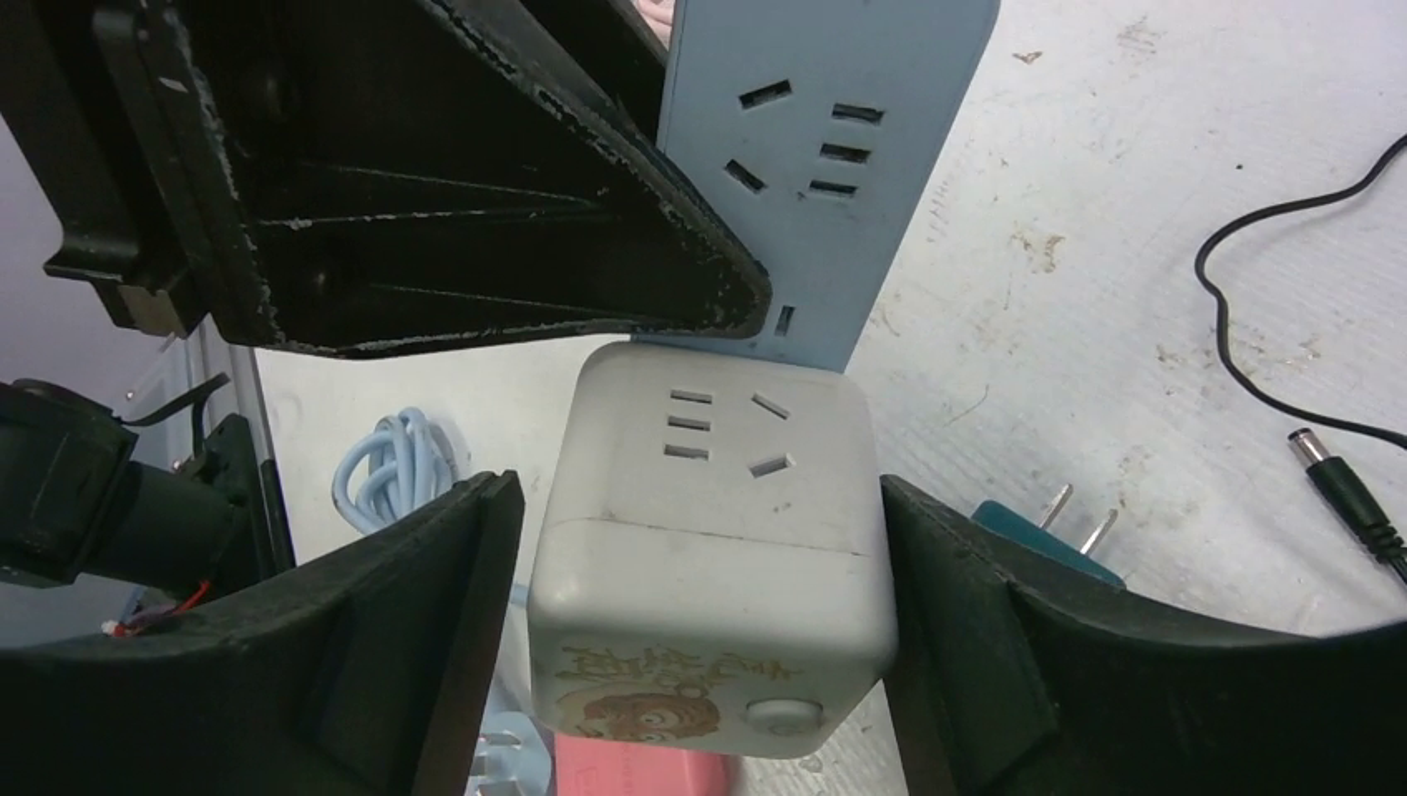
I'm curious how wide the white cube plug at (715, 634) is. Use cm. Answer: 5.3 centimetres
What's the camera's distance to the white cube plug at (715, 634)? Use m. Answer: 0.102 metres
